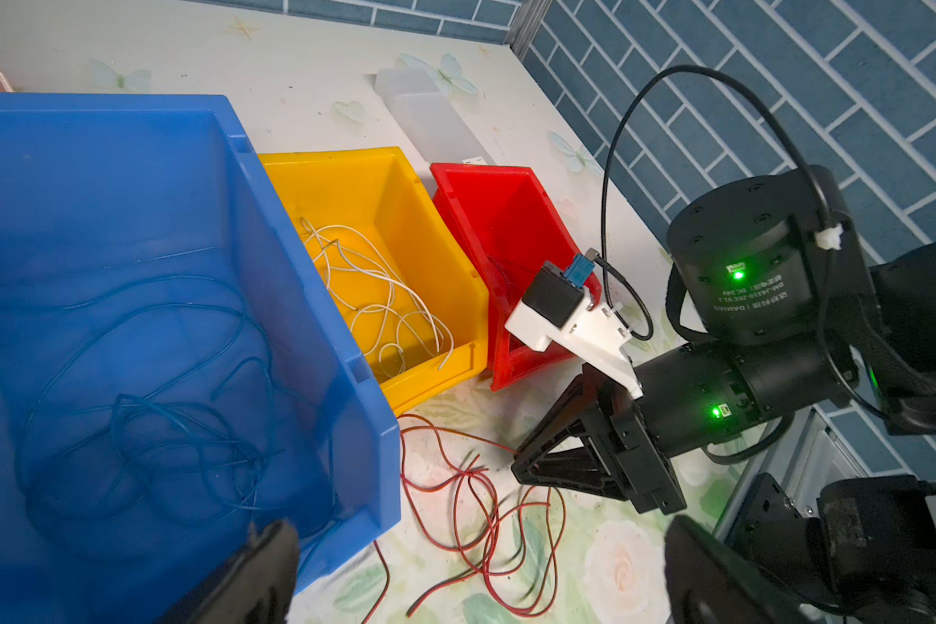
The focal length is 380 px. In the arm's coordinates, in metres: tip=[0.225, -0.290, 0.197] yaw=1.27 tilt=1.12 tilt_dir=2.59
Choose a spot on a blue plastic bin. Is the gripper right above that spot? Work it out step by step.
Blue plastic bin: at (112, 207)
Spot straight below the gripper: (360, 554)
Error right in the picture ≈ -0.164 m
Error up in the picture ≈ 0.154 m
Picture right, in the arm's axes = (cos(yaw), sin(yaw)) = (cos(1.27), sin(1.27)) = (0.296, 0.955)
Picture up, in the arm's axes = (-sin(yaw), cos(yaw)) = (-0.955, 0.296)
Move = error right * picture right + error up * picture up = -0.164 * (0.296, 0.955) + 0.154 * (-0.955, 0.296) = (-0.196, -0.111) m
New position = tip + move = (0.225, -0.290) + (-0.196, -0.111) = (0.029, -0.401) m
Length of the move = sqrt((-0.196)^2 + (-0.111)^2) = 0.225 m
Lined up (within 0.02 m)? 0.225 >= 0.02, so no
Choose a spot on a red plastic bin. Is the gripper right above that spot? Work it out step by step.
Red plastic bin: at (492, 202)
Spot straight below the gripper: (360, 554)
Error right in the picture ≈ 0.086 m
Error up in the picture ≈ 0.286 m
Picture right, in the arm's axes = (cos(yaw), sin(yaw)) = (cos(1.27), sin(1.27)) = (0.296, 0.955)
Picture up, in the arm's axes = (-sin(yaw), cos(yaw)) = (-0.955, 0.296)
Move = error right * picture right + error up * picture up = 0.086 * (0.296, 0.955) + 0.286 * (-0.955, 0.296) = (-0.248, 0.167) m
New position = tip + move = (0.225, -0.290) + (-0.248, 0.167) = (-0.023, -0.123) m
Length of the move = sqrt((-0.248)^2 + 0.167^2) = 0.299 m
Lined up (within 0.02 m)? 0.299 >= 0.02, so no
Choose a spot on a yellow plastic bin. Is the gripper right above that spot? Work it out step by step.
Yellow plastic bin: at (363, 190)
Spot straight below the gripper: (360, 554)
Error right in the picture ≈ -0.037 m
Error up in the picture ≈ 0.237 m
Picture right, in the arm's axes = (cos(yaw), sin(yaw)) = (cos(1.27), sin(1.27)) = (0.296, 0.955)
Picture up, in the arm's axes = (-sin(yaw), cos(yaw)) = (-0.955, 0.296)
Move = error right * picture right + error up * picture up = -0.037 * (0.296, 0.955) + 0.237 * (-0.955, 0.296) = (-0.237, 0.035) m
New position = tip + move = (0.225, -0.290) + (-0.237, 0.035) = (-0.012, -0.255) m
Length of the move = sqrt((-0.237)^2 + 0.035^2) = 0.240 m
Lined up (within 0.02 m)? 0.240 >= 0.02, so no
